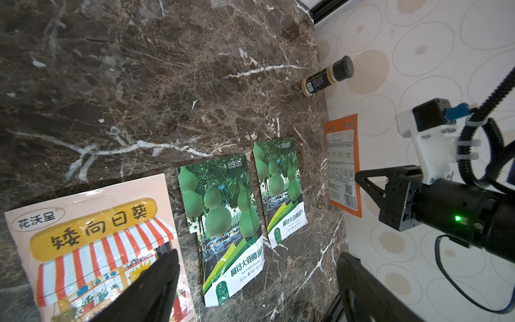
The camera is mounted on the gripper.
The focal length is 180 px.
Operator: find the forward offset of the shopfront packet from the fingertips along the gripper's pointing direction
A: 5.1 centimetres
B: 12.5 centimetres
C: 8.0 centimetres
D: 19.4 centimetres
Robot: A
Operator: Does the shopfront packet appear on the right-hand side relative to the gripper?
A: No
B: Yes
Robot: A
